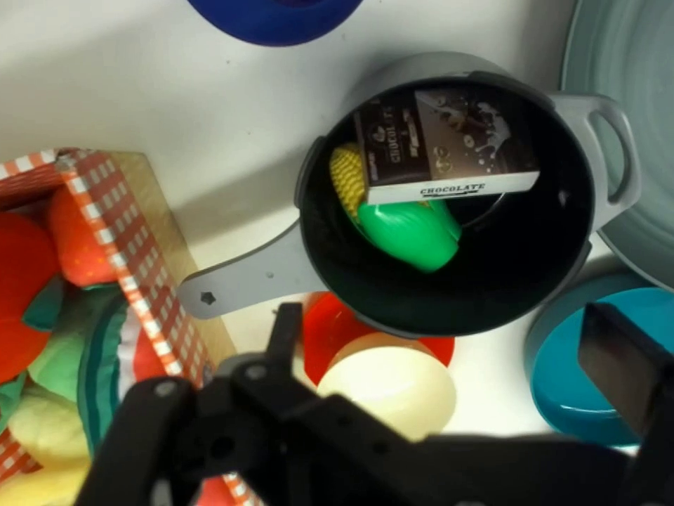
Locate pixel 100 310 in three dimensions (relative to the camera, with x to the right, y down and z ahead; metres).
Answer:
(-0.114, 0.028, 0.249)

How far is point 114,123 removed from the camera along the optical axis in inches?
11.00

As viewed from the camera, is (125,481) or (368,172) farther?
(368,172)

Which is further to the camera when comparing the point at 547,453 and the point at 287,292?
the point at 287,292

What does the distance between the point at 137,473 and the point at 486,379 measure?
0.29 m

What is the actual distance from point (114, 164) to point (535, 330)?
0.815 feet

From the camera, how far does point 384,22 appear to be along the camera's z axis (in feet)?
0.83

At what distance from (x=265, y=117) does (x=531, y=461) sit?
22.6 centimetres

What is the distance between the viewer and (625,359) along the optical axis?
0.438ft

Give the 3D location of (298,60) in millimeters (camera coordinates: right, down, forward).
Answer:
(-20, -98, 262)

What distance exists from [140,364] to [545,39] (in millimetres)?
247

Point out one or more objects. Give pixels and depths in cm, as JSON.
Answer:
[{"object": "brown chocolate box", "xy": [451, 141], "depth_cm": 22.4}, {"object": "red dish", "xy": [335, 329], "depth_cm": 31.4}, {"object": "teal bowl", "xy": [559, 370], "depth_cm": 32.3}, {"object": "cream bowl", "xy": [391, 387], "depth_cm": 29.2}, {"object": "blue dish", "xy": [279, 24], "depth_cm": 19.0}, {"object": "pot", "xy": [506, 274], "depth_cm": 24.4}]

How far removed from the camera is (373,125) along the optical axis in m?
0.23

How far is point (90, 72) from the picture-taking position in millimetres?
269

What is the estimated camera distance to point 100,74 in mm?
270

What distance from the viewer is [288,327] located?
0.14 m

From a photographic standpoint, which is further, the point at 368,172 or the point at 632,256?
the point at 632,256

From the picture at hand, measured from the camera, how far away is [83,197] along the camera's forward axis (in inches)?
7.59
